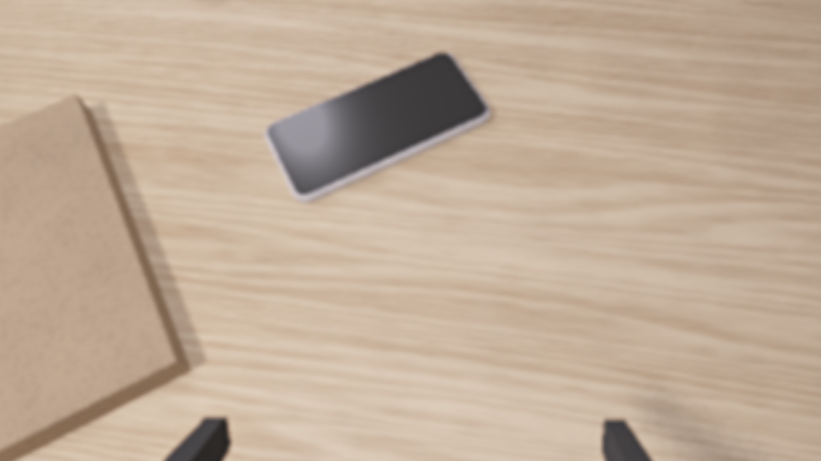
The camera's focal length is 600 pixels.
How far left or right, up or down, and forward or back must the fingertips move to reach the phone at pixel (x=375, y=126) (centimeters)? left: 4.9, then up: 4.2, then forward: 31.1
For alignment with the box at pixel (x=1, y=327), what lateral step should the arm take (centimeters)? left: 26.0
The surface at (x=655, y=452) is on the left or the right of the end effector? right
